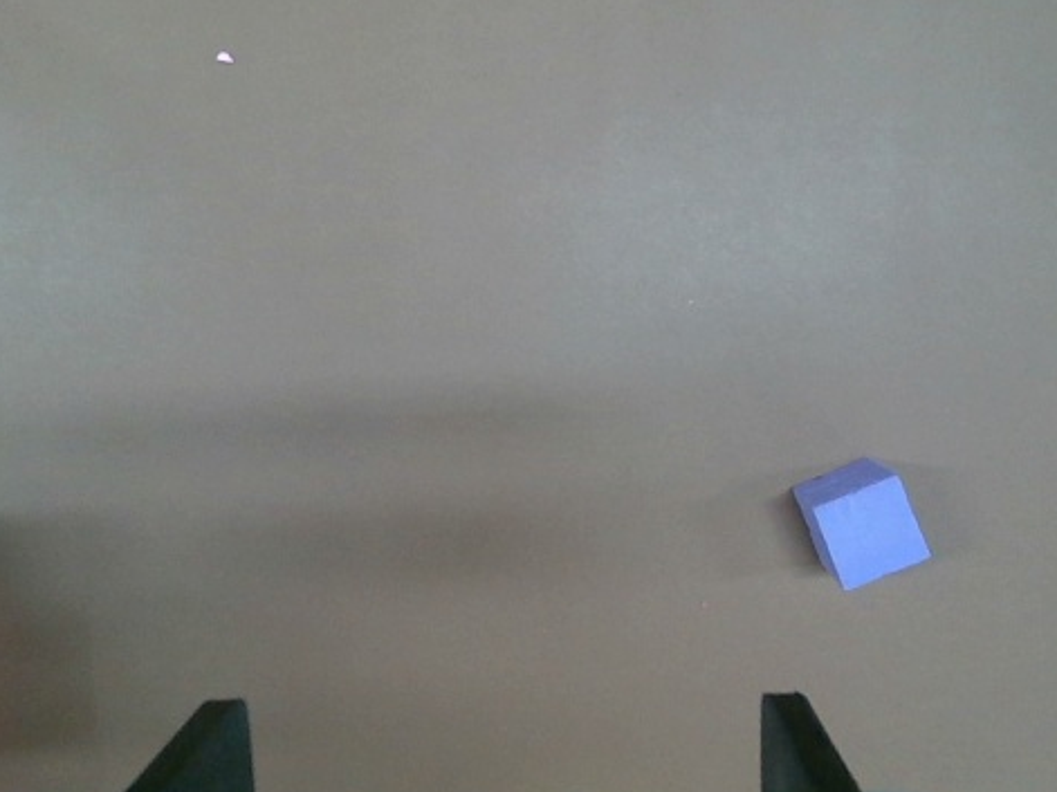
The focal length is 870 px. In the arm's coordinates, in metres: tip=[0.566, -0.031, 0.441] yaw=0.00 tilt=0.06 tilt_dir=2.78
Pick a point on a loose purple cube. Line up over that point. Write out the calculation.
Loose purple cube: at (862, 526)
Spot straight below the gripper: (581, 415)
Error right in the image ≈ 0.179 m
Error up in the image ≈ -0.065 m
Image right, in the arm's axes = (cos(yaw), sin(yaw)) = (cos(0.00), sin(0.00)) = (1.000, 0.000)
Image up, in the arm's axes = (-sin(yaw), cos(yaw)) = (0.000, 1.000)
Move = error right × image right + error up × image up = 0.179 × (1.000, 0.000) + (-0.065) × (0.000, 1.000) = (0.179, -0.065) m
New position = tip + move = (0.566, -0.031) + (0.179, -0.065) = (0.745, -0.096) m
Length of the move = √(0.179² + (-0.065)²) = 0.190 m
Lined up before moving (within 0.02 m)? 0.190 ≥ 0.02, so no
